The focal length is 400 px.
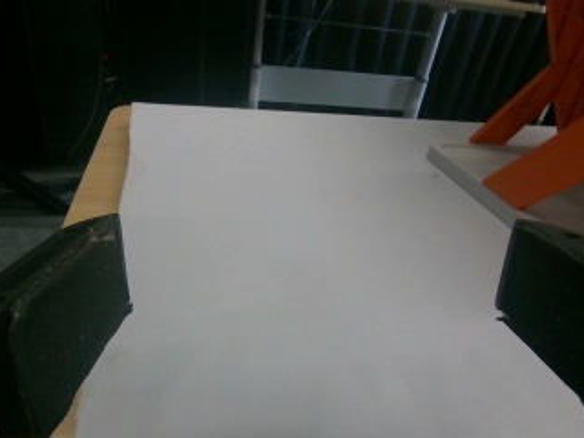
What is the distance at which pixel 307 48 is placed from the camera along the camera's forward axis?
1.167 m

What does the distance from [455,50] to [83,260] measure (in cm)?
134.1

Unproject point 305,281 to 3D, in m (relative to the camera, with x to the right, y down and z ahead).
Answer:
(0.006, 0.031, 0.197)

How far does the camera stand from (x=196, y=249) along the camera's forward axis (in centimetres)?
20.6

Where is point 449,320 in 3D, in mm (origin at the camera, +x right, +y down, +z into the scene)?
(74, 48, 188)

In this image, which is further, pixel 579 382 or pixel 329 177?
pixel 329 177

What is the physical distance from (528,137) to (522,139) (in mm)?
17

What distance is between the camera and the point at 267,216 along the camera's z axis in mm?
243

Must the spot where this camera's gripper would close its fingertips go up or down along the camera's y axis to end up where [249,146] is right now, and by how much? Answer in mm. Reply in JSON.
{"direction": "up", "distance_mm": 67}

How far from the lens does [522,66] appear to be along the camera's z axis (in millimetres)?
1211

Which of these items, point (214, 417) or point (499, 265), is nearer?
point (214, 417)

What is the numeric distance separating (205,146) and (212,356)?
0.202 metres

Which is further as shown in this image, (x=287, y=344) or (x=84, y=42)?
(x=84, y=42)

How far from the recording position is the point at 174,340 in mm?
156

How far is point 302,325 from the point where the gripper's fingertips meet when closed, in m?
0.071

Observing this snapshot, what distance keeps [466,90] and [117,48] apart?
105.7 centimetres

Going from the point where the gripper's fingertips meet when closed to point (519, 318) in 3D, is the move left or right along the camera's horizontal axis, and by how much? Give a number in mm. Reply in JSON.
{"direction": "right", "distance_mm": 47}

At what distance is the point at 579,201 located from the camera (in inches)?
11.76

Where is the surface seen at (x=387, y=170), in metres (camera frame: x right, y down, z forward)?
(0.077, -0.039, 0.324)

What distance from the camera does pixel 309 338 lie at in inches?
6.60

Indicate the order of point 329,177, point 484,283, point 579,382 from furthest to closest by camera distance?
point 329,177
point 484,283
point 579,382

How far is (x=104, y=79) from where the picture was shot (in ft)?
3.586

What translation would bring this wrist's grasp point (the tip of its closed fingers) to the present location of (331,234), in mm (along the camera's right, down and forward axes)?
(18, 2, 122)

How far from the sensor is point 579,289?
7.7 centimetres

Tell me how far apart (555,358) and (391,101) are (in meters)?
1.072

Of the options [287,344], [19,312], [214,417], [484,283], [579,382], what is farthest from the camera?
[484,283]

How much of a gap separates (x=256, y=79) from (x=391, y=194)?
845 millimetres
